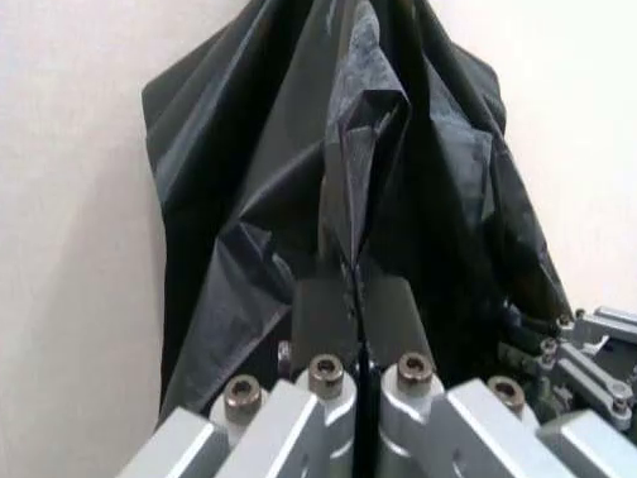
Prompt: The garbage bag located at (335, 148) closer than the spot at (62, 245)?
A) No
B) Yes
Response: B

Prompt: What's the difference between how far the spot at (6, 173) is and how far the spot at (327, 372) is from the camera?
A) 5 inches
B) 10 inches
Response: A

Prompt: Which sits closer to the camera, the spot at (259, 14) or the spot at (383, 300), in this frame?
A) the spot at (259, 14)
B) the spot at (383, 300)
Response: B

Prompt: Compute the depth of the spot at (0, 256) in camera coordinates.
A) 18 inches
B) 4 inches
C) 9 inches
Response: C

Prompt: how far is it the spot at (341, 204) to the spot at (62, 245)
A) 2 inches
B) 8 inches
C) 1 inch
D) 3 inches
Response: B

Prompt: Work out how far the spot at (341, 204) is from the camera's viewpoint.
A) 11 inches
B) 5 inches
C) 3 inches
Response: B

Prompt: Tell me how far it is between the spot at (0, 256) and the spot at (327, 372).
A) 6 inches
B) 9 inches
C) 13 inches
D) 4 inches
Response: B

